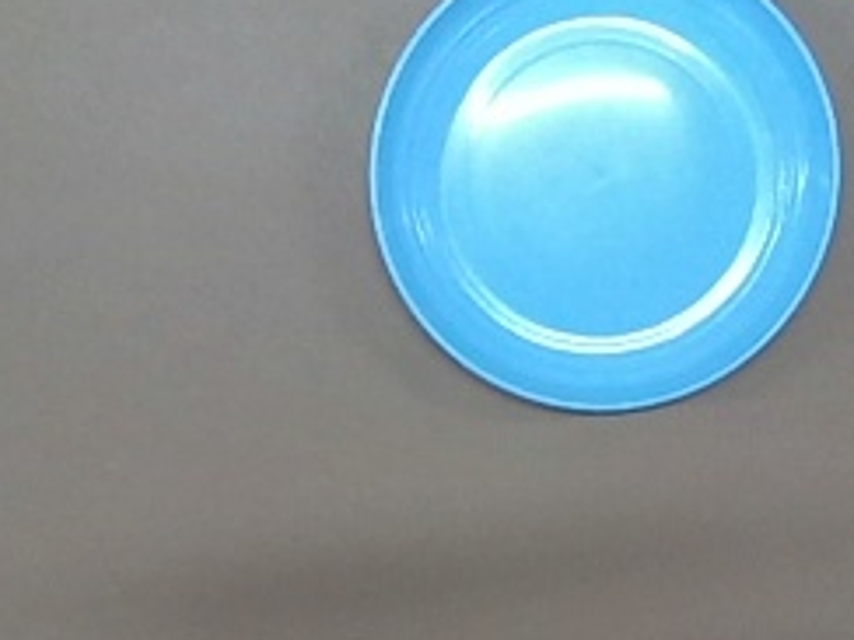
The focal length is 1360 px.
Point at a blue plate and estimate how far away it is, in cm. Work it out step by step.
Position in the image: (610, 131)
Edge pixels: (438, 340), (772, 6)
Size in the image = sqrt((772 - 438)^2 + (340 - 6)^2) = 472 px
Actual size ≈ 19.7 cm
Depth = focal length * actual size / size in the image = 1360 * 19.7 / 472 = 56.8 cm
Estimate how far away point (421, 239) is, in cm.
57.8
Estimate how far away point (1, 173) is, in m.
0.585
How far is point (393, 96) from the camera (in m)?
0.564
